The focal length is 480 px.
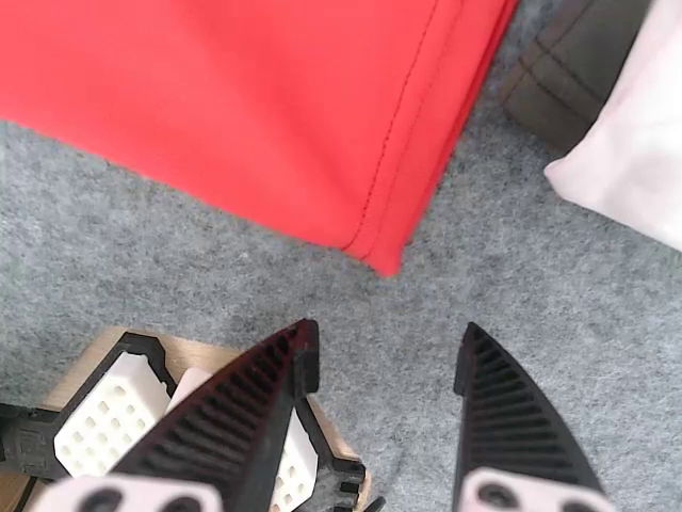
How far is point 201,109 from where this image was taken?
14.6cm

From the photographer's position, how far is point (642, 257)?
17.0cm

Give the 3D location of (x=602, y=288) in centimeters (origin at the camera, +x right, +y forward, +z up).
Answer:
(9.2, 17.6, -1.2)

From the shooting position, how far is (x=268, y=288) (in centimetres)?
18.2

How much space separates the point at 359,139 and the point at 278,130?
25mm

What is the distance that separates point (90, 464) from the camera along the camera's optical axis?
0.656ft

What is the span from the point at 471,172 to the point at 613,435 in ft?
0.443

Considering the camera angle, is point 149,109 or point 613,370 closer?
point 149,109

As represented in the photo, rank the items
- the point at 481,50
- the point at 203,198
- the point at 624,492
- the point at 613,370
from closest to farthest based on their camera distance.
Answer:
the point at 481,50, the point at 203,198, the point at 613,370, the point at 624,492

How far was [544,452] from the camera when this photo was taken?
8.5 cm

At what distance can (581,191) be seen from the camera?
134 mm

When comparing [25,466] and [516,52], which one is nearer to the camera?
[516,52]

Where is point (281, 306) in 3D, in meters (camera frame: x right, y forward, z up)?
(-0.026, 0.184, -0.019)

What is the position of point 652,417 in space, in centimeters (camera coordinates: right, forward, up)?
(12.6, 20.1, -6.7)

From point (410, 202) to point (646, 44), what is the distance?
7.6 centimetres

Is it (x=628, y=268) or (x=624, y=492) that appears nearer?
(x=628, y=268)

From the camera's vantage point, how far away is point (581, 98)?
13.0 centimetres

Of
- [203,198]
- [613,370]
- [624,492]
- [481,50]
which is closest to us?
[481,50]

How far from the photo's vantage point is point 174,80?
0.471 feet

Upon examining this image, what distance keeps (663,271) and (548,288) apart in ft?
0.131

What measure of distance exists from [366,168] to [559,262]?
7.9 cm

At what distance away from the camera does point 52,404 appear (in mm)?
217
